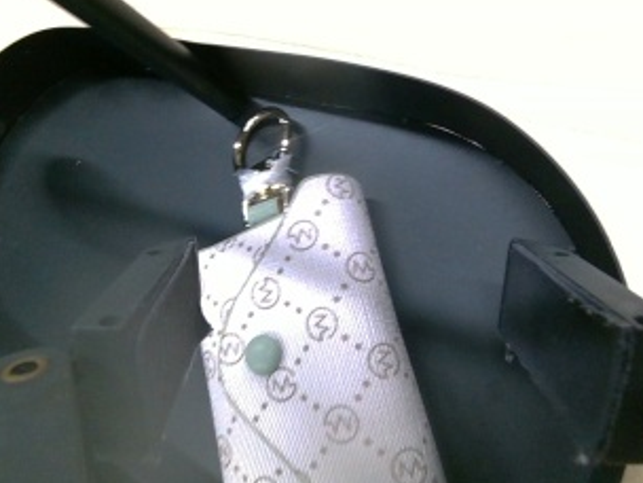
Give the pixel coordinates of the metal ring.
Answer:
(265, 134)

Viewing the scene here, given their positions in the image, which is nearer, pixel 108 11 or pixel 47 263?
pixel 108 11

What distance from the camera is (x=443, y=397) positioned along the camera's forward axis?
4.97 inches

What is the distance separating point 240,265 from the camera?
0.131 metres

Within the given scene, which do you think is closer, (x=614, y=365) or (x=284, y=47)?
(x=614, y=365)

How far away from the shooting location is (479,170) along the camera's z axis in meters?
0.133

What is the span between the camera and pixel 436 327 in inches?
5.13

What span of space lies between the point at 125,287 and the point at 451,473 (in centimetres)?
9.7

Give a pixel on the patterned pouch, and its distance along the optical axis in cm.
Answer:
(318, 356), 11.6 cm

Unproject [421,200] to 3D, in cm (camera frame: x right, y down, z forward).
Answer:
(3.0, -1.2, 13.9)

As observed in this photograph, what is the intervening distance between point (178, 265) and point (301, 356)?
4.4 centimetres

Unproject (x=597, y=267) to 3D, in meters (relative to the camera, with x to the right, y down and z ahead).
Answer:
(0.053, 0.005, 0.089)

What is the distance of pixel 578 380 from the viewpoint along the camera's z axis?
0.075 meters

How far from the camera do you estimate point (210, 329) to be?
126 millimetres

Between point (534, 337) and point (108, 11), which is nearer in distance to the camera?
point (534, 337)

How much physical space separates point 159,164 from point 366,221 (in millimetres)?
104

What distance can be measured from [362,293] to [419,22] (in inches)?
3.87

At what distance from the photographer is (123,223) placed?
191mm

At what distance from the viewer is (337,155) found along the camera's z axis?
154mm
